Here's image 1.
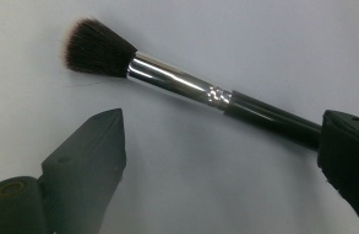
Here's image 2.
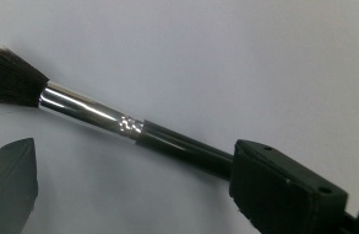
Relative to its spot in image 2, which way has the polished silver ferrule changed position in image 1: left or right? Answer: right
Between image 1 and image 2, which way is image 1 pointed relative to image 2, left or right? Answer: left
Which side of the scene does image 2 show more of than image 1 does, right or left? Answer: right
